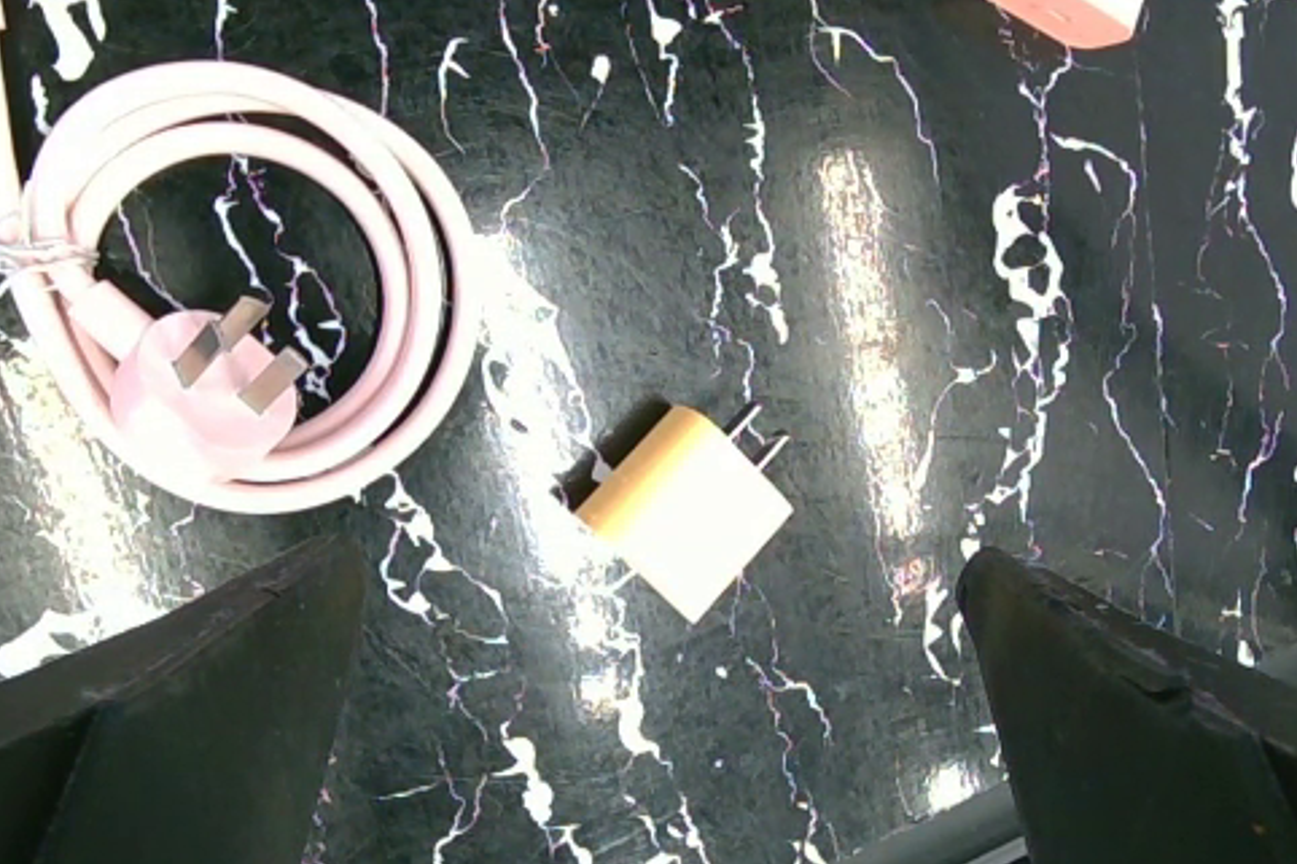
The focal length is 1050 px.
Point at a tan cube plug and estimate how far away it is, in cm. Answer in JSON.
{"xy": [687, 510], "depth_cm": 27.4}
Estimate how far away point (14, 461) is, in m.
0.24
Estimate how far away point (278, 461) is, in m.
0.25
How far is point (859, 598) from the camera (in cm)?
33.2
